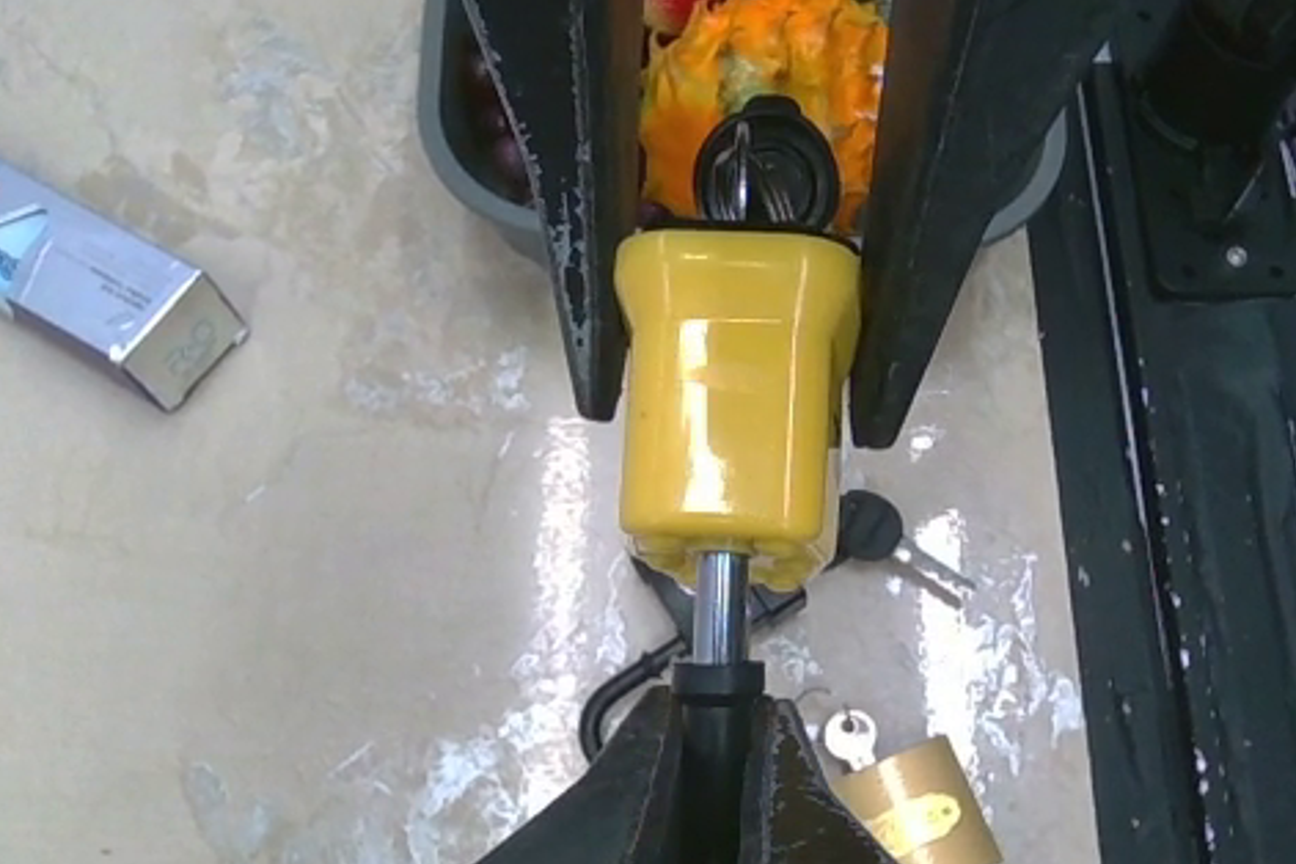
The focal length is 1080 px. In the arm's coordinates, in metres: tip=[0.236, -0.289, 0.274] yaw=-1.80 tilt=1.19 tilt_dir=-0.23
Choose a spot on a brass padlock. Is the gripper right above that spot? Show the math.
Brass padlock: at (912, 796)
Going straight down, the gripper lands at: (720, 719)
Offset right in the image ≈ 0.063 m
Offset up in the image ≈ 0.018 m (as if seen from straight overhead; perspective puts the point's pixel below the landing spot)
Image right, in the arm's axes = (cos(yaw), sin(yaw)) = (cos(-1.80), sin(-1.80)) = (-0.227, -0.974)
Image up, in the arm's axes = (-sin(yaw), cos(yaw)) = (0.974, -0.227)
Move = offset right * image right + offset up * image up = 0.063 * (-0.227, -0.974) + 0.018 * (0.974, -0.227) = (0.003, -0.065) m
Target = tip + move = (0.236, -0.289) + (0.003, -0.065) = (0.239, -0.354) m
Distance to move = sqrt(0.003^2 + (-0.065)^2) = 0.065 m
Lined up (within 0.02 m)? 0.065 >= 0.02, so no
